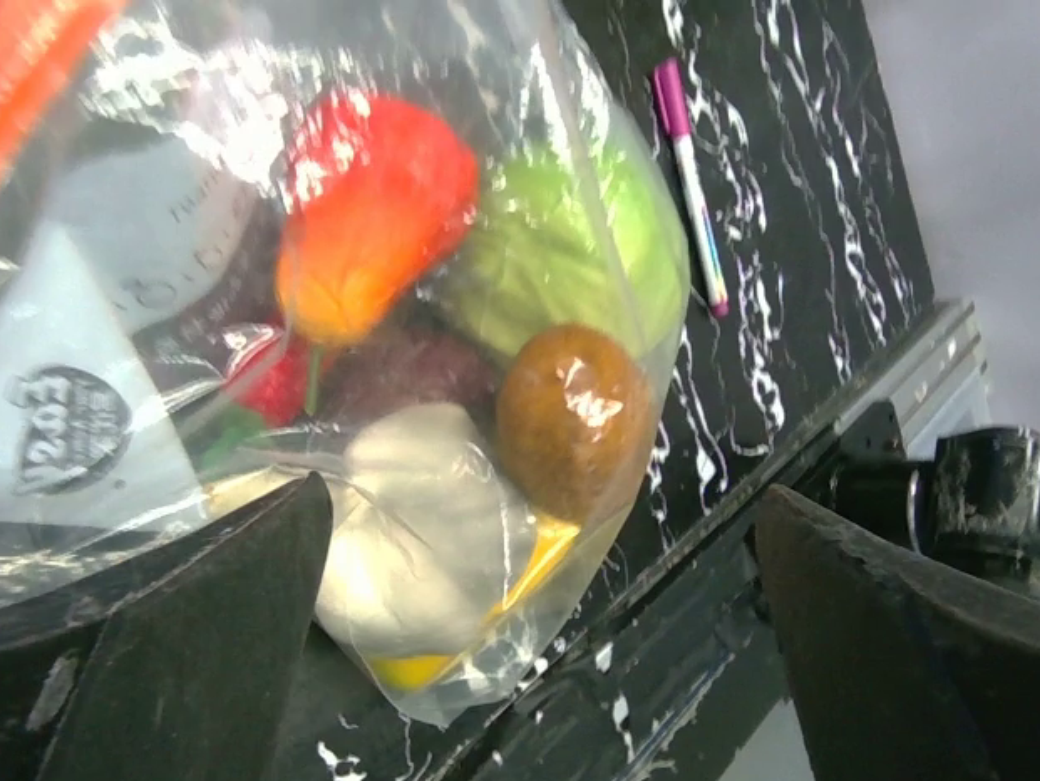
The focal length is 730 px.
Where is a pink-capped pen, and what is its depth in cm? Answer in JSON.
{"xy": [672, 101], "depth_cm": 39.5}
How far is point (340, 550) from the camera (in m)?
0.21
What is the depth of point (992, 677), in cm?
6.8
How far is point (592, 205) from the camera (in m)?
0.24
